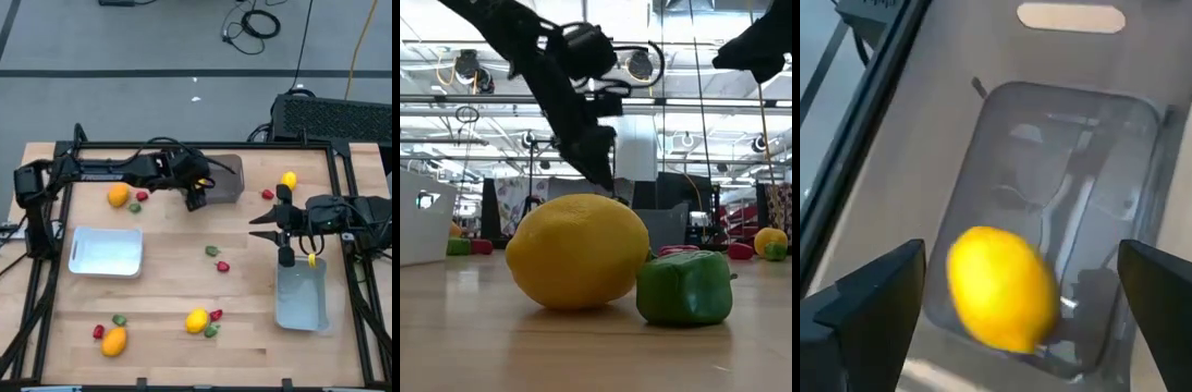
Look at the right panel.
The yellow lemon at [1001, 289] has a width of 5.9 centimeters.
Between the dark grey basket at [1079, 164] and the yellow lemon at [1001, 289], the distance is 9.9 centimeters.
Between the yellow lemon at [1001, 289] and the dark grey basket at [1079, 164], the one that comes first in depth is the yellow lemon.
